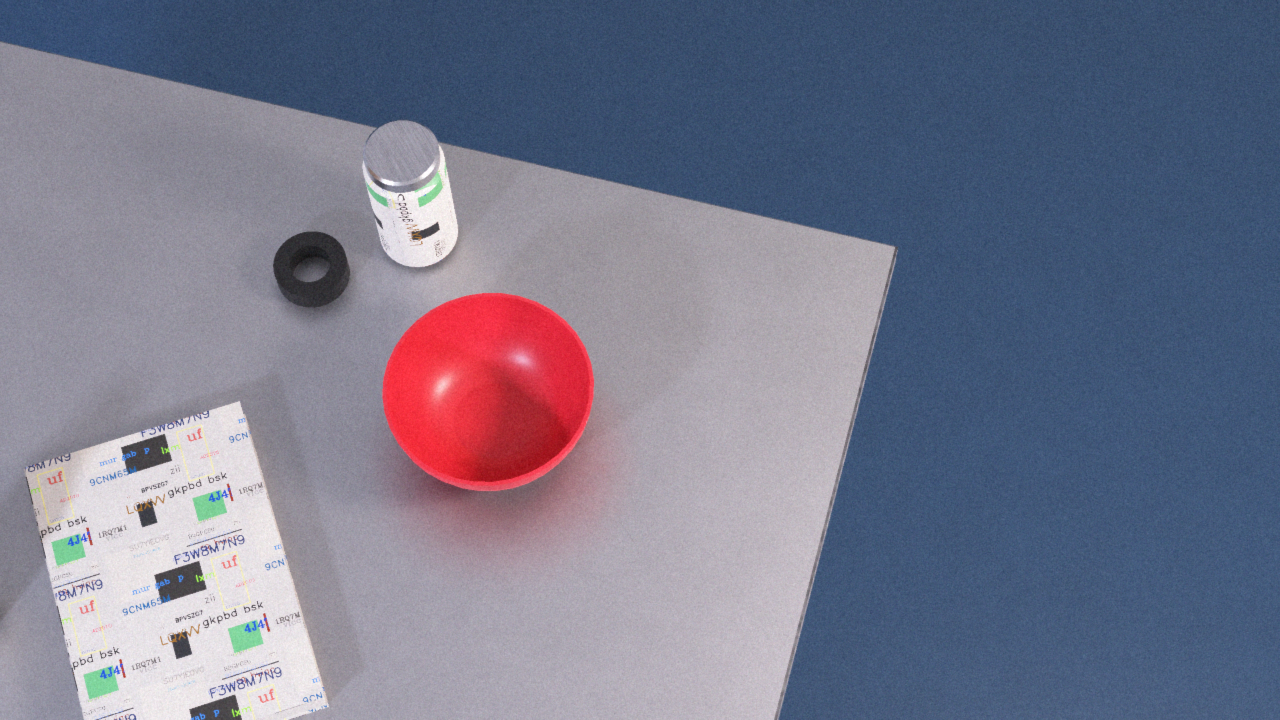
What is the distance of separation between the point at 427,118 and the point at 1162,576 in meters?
1.06

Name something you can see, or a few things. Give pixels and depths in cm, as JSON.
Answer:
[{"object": "book", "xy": [174, 577], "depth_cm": 173.2}]

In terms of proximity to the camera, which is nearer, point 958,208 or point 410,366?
point 410,366

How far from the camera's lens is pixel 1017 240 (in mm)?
2862

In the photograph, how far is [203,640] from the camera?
1.71 meters

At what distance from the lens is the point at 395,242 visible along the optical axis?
1827 mm

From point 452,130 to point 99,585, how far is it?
1.30m

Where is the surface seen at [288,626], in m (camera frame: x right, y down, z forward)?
(-0.256, 0.194, 1.714)

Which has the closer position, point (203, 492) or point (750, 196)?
point (203, 492)

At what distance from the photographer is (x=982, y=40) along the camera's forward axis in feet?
9.79

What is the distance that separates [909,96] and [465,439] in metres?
1.31

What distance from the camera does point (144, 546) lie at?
174.3cm

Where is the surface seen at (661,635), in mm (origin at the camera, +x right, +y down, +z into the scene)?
(16, 202, 1731)

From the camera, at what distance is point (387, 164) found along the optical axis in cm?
175.0

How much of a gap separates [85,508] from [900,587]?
117.1cm

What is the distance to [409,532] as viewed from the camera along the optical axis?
1.77m

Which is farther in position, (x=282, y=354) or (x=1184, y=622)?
(x=1184, y=622)

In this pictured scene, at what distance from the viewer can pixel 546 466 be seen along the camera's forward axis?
171.9cm
